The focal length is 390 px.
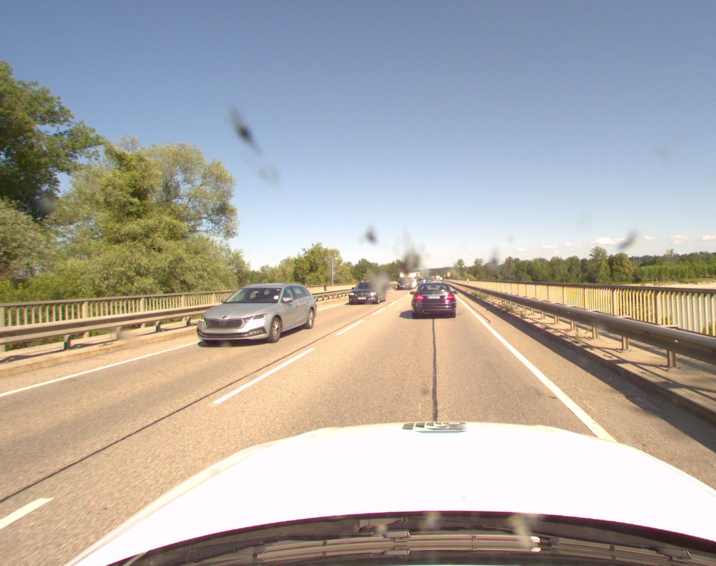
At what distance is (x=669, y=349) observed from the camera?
13.9 ft

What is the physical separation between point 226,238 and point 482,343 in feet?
107

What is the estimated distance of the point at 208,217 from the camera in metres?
37.1

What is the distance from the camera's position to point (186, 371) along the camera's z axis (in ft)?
25.1

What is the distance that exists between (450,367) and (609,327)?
9.20ft

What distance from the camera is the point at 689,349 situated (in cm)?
392

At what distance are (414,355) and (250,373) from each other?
3.07 metres

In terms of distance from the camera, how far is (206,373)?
7.32 metres

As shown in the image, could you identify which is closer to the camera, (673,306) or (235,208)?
(673,306)

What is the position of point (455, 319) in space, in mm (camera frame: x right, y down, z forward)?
(3700, 1332, 13920)

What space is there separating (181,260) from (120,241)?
12.5ft

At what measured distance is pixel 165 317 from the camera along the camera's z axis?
12101 millimetres

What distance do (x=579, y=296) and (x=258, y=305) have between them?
9301 millimetres

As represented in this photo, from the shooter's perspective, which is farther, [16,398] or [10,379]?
[10,379]

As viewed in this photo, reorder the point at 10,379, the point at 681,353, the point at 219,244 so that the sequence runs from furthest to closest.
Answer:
the point at 219,244
the point at 10,379
the point at 681,353

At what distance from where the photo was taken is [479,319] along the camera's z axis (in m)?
14.2

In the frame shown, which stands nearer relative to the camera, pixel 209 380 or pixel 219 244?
pixel 209 380

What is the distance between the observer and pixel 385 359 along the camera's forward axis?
773cm

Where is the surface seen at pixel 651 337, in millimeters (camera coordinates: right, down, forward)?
(4051, 752, 4707)

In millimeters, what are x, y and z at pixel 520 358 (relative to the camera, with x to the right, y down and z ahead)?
(3087, 1416, 6900)

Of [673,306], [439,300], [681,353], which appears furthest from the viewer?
[439,300]

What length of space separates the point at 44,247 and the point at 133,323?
12.8m

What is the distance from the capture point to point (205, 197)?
3326 cm
